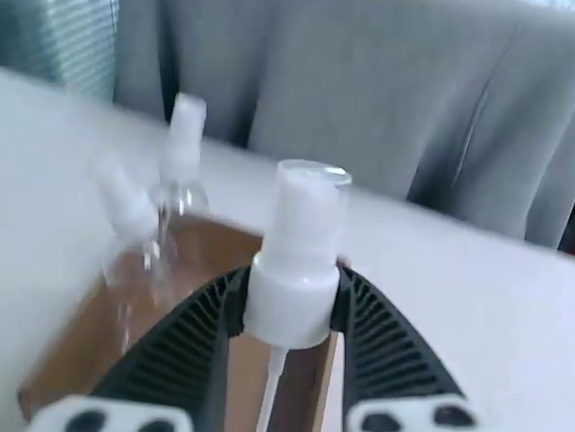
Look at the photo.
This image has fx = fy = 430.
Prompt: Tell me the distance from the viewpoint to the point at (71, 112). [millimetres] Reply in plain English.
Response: 522 mm from the camera.

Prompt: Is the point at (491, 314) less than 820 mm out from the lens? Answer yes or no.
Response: Yes.

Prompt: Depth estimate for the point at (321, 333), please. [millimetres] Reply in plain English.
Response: The camera is 126 mm from the point at (321, 333).

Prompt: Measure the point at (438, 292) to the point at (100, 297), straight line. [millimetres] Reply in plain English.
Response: 290 mm

